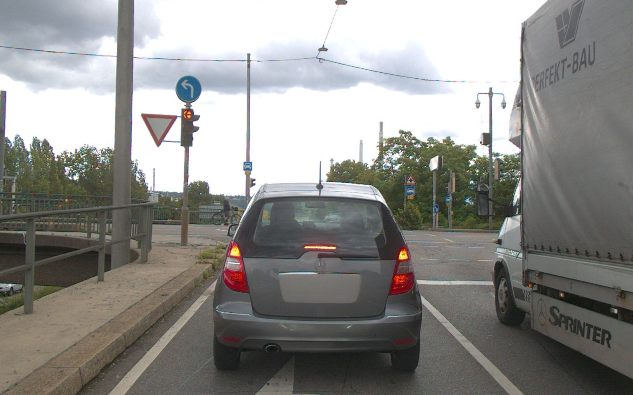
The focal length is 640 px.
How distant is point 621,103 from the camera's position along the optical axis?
4.37 metres

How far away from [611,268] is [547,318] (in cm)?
162

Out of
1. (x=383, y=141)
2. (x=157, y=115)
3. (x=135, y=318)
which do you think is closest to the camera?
(x=135, y=318)

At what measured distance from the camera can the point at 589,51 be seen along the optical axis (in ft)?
15.8

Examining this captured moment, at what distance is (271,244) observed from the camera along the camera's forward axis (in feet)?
17.1

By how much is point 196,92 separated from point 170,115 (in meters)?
0.81

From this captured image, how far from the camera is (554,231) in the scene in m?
5.53

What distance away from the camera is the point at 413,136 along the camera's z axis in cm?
7520

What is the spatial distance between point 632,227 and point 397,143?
228 ft

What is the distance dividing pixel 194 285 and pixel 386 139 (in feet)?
224

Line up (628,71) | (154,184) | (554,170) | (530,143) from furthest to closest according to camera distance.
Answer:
(154,184), (530,143), (554,170), (628,71)

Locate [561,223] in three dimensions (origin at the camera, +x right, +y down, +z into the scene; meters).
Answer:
(2.09, 0.22, 5.44)

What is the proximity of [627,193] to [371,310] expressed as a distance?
79.4 inches

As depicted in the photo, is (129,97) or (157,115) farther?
(157,115)

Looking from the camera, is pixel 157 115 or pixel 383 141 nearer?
pixel 157 115

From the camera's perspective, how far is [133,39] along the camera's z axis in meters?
11.7

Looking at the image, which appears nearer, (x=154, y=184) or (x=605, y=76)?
(x=605, y=76)

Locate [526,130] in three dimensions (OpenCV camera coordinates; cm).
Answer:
(223, -68, 678)

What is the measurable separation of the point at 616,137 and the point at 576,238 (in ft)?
3.41

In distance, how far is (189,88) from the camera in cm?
1526

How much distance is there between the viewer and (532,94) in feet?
19.8

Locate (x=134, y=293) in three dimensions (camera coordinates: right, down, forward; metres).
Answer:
(-2.27, 1.15, 8.10)

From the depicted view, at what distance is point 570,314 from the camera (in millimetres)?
5494
